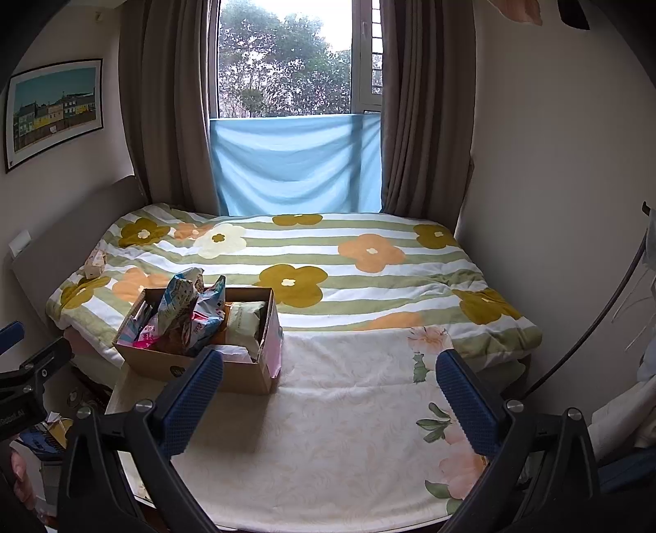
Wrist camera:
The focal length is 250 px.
<question>Report the depth value at pixel [177, 426]. Report lengths in m. Leave out the unit.</question>
<answer>0.068</answer>
<question>Of pixel [367, 459] and pixel [181, 126], is the latter farther from the camera? (yes/no)</question>
<answer>Yes.</answer>
<question>Depth reading at pixel [191, 159]? Report lengths in m. Leave out the unit.</question>
<answer>1.280</answer>
<question>Please estimate how far pixel [322, 76] lies from pixel [367, 459]. Report lengths in m. Leave out the unit.</question>
<answer>1.748</answer>
<question>Quick check: how far is pixel [395, 231] from pixel [177, 426]? Report lengths in m. Leave out the unit.</question>
<answer>1.294</answer>
<question>Quick one: depth of pixel [322, 76]? Report lengths in m. Leave out the unit.</question>
<answer>1.166</answer>
<question>please estimate depth for pixel [134, 196]
Report lengths in m. Leave out the unit.</question>
<answer>1.215</answer>
<question>what depth is pixel [395, 231] at
Report lengths in m. Leave out the unit.</question>
<answer>1.260</answer>
